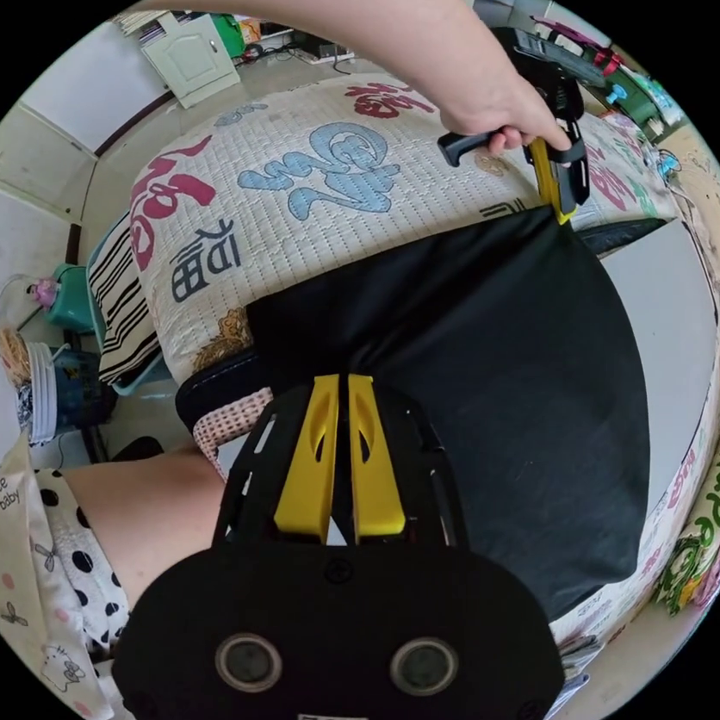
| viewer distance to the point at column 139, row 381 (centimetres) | 62.6 |
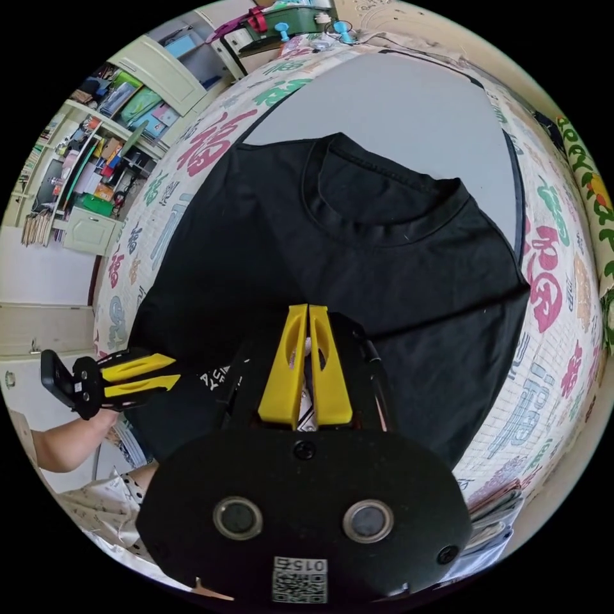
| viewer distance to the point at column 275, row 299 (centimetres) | 27.8 |
